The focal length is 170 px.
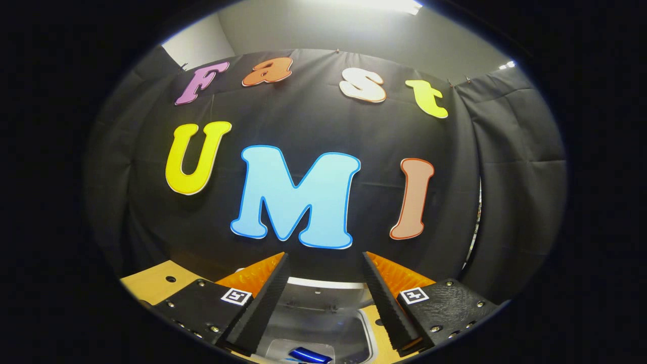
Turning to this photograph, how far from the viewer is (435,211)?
0.478 meters

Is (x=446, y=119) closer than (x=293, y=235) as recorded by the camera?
No

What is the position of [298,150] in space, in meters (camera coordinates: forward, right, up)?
(0.441, -0.077, 0.120)

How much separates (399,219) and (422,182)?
0.536ft

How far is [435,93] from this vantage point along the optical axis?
20.27 inches

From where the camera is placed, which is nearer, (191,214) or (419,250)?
(191,214)

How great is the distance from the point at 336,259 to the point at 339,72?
2.583 ft

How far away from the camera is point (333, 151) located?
0.445 m

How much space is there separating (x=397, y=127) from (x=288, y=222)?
0.488 meters

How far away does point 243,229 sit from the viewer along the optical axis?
40.5 centimetres

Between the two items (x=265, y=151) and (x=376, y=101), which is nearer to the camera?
(x=265, y=151)

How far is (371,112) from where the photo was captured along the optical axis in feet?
1.556

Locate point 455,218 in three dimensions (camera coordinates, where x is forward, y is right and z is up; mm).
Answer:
(466, 518, -141)

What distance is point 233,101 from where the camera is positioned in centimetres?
44.8

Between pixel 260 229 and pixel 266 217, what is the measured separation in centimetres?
4.6

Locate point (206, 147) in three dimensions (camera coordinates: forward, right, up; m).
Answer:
(0.415, -0.404, 0.154)

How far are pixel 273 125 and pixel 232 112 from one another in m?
0.194

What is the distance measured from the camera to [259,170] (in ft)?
1.383

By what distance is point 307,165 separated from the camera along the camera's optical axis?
43.5 centimetres

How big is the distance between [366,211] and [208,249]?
56.0 cm

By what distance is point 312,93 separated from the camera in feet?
1.546
